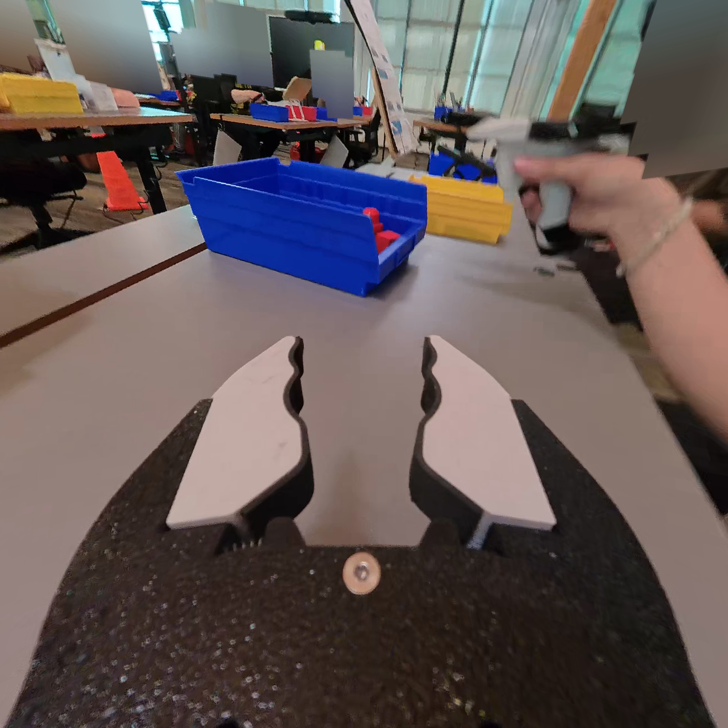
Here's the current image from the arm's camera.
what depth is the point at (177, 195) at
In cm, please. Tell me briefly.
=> Approximately 317 centimetres.
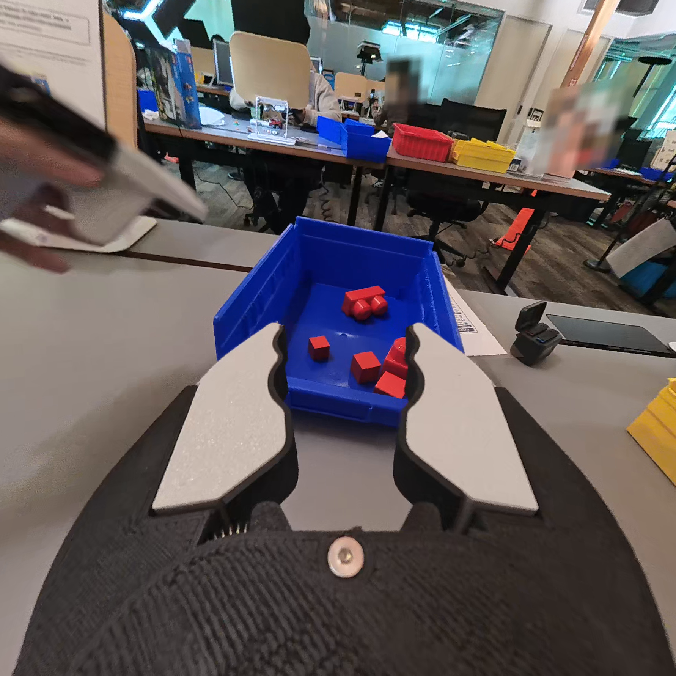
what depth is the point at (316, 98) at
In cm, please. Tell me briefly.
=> Approximately 190 centimetres.
